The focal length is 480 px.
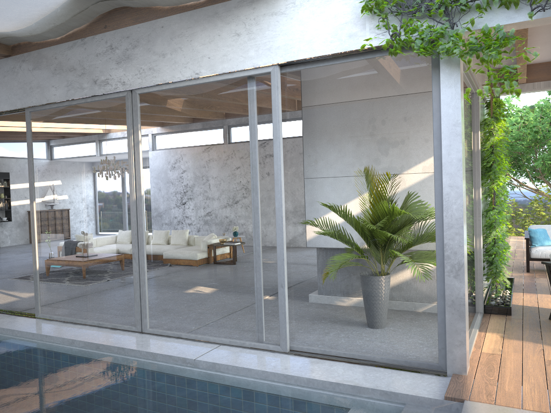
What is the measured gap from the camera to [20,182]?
16730 mm

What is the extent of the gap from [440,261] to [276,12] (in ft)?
8.79

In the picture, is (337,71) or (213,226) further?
(213,226)

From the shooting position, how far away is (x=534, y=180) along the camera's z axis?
19.9 metres

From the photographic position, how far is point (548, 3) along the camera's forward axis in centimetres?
343

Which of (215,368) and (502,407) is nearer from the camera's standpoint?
(502,407)

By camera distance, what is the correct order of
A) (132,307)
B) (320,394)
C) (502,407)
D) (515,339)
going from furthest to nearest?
(132,307)
(515,339)
(320,394)
(502,407)

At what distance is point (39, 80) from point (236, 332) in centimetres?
403

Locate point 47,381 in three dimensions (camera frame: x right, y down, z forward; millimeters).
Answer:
(-2016, 1546, 4211)

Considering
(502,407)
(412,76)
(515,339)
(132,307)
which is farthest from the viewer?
(132,307)

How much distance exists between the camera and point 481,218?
556cm

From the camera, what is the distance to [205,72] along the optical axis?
483cm

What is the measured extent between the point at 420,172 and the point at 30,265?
10269 mm

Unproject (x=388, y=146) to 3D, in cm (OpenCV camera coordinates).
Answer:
(97, -52, 411)

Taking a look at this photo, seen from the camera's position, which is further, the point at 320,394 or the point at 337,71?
the point at 337,71

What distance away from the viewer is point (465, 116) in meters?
4.52

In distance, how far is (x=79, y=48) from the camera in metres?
5.64

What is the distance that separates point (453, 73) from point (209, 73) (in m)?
2.34

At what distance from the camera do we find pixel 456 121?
3758 mm

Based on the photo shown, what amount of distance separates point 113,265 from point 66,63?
2502 mm

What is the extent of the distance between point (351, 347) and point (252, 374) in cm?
93

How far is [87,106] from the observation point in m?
5.65

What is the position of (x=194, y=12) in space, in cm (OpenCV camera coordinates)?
(-82, -198, 486)
